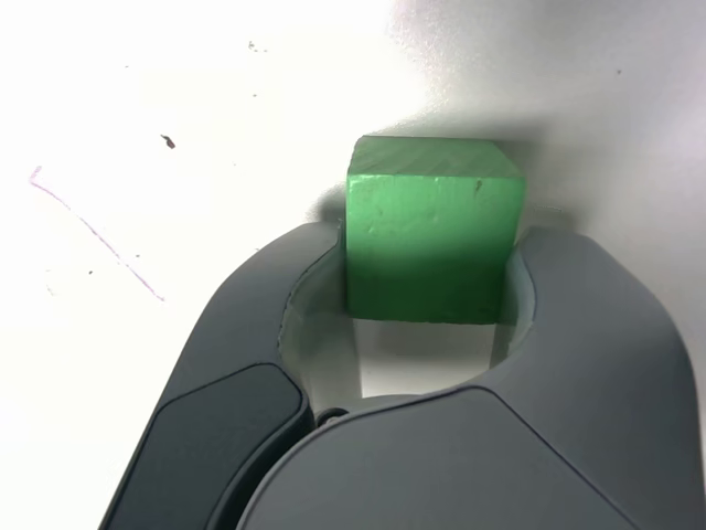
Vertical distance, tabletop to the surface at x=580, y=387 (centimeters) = 8.3
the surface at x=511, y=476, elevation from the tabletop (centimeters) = 9.7
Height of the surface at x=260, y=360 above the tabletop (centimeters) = 7.6
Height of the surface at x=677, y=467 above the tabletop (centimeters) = 9.5
